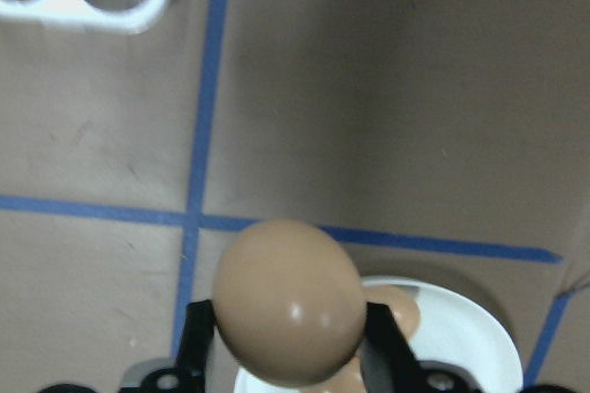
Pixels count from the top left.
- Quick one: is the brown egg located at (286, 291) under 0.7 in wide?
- no
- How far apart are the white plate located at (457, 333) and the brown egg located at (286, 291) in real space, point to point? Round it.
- around 10 in
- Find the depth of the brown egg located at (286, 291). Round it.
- around 5 in
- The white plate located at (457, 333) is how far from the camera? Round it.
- around 13 in
